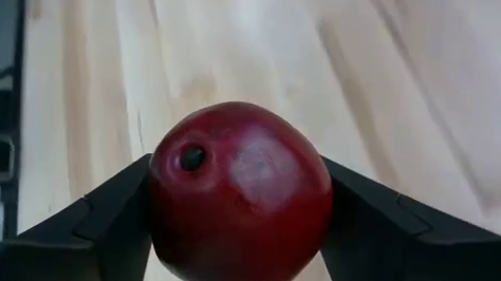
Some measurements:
**Question:** is the dark red fruit near (242, 192) thinner than 2 centimetres across
Write 1 for yes and 0 for no.
**Answer:** 0

**Question:** What depth does the camera see the dark red fruit near (242, 192) at?
**Answer:** approximately 7 centimetres

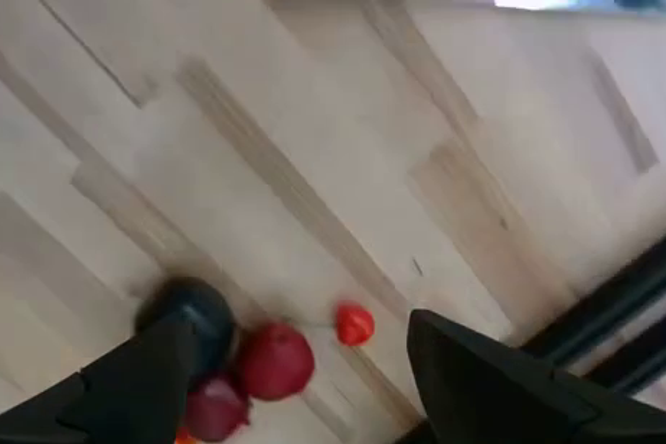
**Question:** is the small red round fruit near (352, 316) thinner than 1 centimetre across
Write 1 for yes and 0 for no.
**Answer:** 0

**Question:** What depth does the camera see the small red round fruit near (352, 316) at?
**Answer:** approximately 29 centimetres

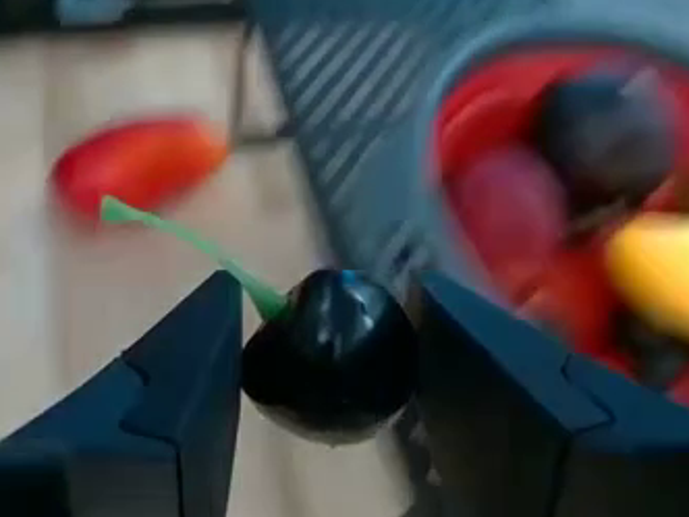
**Question:** is the larger dark fruit near (328, 354) thinner than 5 centimetres across
Write 1 for yes and 0 for no.
**Answer:** 1

**Question:** What depth does the camera see the larger dark fruit near (328, 354) at?
**Answer:** approximately 9 centimetres

